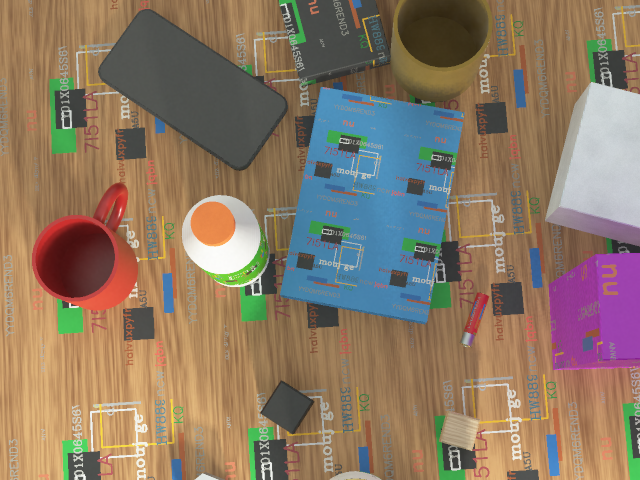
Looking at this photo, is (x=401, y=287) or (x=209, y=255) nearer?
(x=209, y=255)

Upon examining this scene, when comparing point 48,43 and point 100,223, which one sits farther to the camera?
point 48,43

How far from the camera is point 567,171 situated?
935 millimetres

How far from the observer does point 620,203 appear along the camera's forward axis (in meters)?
0.926

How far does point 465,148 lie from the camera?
1009mm

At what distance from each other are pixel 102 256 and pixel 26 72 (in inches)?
6.79

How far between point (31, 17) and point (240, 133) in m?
0.208

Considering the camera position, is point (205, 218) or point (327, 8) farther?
point (327, 8)

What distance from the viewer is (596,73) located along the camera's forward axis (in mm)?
1015

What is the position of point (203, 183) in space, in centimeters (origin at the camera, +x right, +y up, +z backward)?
(-9.7, 4.7, -101.2)

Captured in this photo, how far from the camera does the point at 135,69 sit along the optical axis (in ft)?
3.341

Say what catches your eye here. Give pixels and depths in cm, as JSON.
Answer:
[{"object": "mug", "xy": [87, 256], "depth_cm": 100.2}, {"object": "block", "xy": [459, 430], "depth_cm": 95.3}]

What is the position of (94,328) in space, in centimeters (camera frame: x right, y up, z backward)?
(-18.5, -7.3, -99.8)

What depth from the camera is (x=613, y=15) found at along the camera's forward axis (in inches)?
40.20

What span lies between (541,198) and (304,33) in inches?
9.36

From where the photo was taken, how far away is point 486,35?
0.936 meters

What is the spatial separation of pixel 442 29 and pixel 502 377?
0.963 feet

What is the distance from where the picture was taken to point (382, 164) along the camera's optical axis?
98.6 centimetres
